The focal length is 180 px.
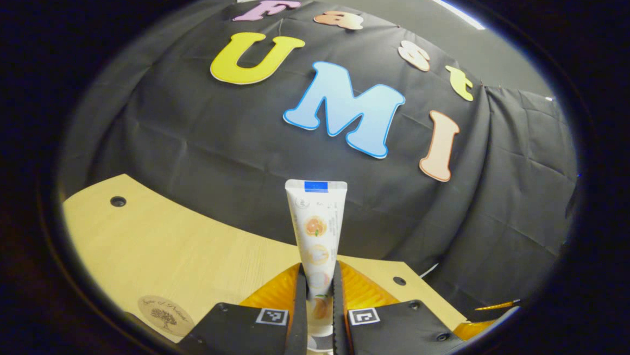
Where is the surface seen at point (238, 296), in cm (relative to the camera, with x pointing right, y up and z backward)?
(-15.7, -26.8, -24.6)

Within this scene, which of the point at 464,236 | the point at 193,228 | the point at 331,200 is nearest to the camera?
the point at 331,200

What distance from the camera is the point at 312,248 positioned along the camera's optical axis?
97 mm

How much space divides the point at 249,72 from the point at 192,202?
627mm

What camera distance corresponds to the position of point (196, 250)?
31.4cm

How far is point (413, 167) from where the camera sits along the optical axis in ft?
2.292

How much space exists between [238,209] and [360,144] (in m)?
0.547

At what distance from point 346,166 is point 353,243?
0.381 m

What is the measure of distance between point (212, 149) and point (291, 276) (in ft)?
2.003

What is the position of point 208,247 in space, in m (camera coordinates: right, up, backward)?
(-0.277, -0.198, -0.353)

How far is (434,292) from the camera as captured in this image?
0.431 m

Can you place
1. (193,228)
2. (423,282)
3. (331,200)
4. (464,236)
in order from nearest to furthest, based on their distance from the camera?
(331,200)
(193,228)
(423,282)
(464,236)

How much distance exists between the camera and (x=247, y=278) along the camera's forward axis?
0.312 m

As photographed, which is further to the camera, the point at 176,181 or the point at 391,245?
the point at 391,245

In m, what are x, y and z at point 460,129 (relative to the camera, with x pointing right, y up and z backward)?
(0.856, 0.340, -0.721)

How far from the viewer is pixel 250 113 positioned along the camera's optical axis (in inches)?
22.40

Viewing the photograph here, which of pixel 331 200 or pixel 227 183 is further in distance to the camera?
pixel 227 183

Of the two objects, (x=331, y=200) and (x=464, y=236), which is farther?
(x=464, y=236)

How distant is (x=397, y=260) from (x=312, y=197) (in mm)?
955

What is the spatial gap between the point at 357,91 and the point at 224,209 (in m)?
0.742

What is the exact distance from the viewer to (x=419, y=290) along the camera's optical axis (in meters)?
0.432

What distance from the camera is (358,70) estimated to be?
0.603 m

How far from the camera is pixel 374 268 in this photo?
0.547 meters
